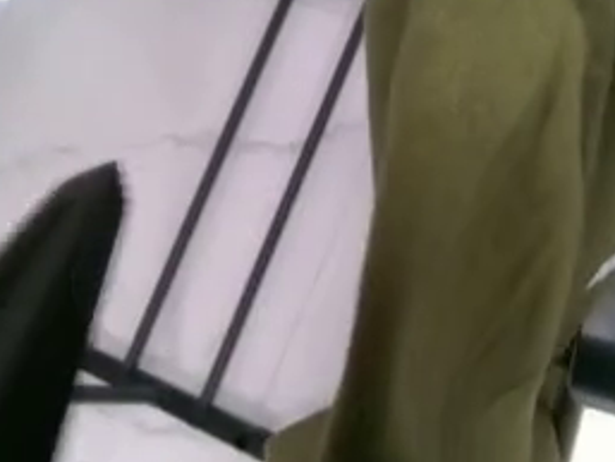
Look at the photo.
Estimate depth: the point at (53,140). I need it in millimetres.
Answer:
roughly 1375 millimetres
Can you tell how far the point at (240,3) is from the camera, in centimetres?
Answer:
roughly 131.2 centimetres
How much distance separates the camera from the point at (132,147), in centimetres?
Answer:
roughly 131.5 centimetres
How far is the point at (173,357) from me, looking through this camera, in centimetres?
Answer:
roughly 119.5 centimetres
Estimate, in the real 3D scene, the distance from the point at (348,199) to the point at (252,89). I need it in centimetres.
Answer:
roughly 25.6 centimetres
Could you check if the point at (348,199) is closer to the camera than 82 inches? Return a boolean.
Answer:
true
